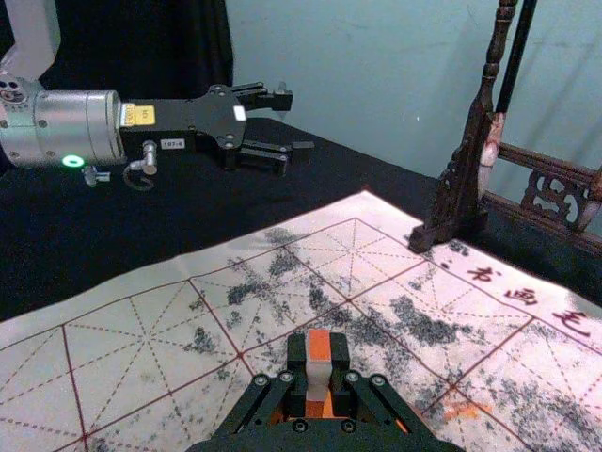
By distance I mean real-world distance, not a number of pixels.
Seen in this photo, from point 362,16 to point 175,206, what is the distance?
374mm

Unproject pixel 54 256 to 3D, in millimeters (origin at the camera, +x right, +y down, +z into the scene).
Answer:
(-238, 30, 357)

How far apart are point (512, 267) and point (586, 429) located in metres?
0.152

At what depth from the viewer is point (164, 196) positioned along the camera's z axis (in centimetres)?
47.0

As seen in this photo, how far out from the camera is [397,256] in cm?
35.4

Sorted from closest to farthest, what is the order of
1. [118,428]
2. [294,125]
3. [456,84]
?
1. [118,428]
2. [456,84]
3. [294,125]

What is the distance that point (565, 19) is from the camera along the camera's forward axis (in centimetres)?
34.3

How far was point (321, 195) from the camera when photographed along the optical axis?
0.470 meters

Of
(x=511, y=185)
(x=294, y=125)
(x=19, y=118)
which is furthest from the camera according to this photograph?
(x=294, y=125)

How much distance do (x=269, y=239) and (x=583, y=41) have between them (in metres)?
0.347

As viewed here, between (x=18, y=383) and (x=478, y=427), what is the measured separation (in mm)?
286

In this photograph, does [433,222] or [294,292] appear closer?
[294,292]

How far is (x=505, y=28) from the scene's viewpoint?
0.920 feet

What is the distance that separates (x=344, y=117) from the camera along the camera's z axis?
2.012 ft

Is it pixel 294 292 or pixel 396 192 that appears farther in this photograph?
pixel 396 192

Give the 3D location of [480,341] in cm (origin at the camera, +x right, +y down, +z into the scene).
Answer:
(12.9, 8.2, 26.1)

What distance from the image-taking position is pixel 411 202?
447mm

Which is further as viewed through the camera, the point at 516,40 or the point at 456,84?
the point at 456,84

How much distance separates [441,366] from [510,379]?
4.1 centimetres

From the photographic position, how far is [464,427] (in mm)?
209

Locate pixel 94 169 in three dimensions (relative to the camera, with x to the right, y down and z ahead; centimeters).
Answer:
(-17.3, -4.9, 31.2)

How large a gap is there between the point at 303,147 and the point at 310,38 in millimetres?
417

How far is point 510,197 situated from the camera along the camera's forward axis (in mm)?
420
